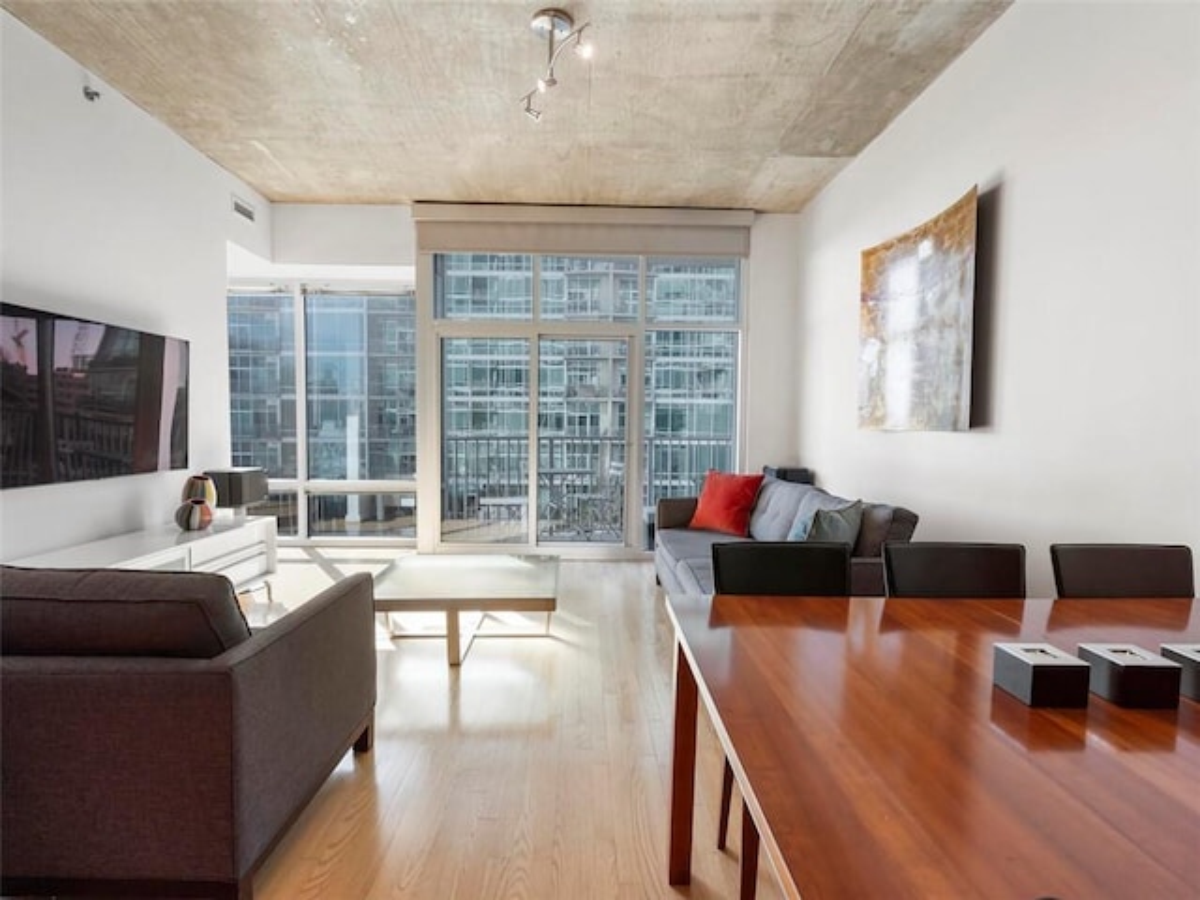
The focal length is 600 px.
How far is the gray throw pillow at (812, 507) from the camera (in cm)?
334.0
